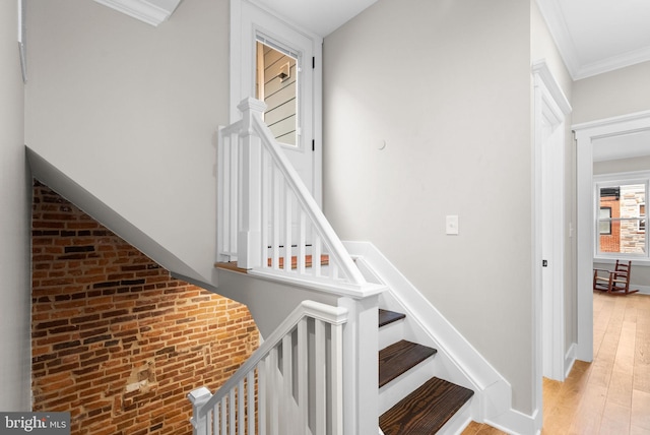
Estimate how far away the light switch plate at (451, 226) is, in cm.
209.2
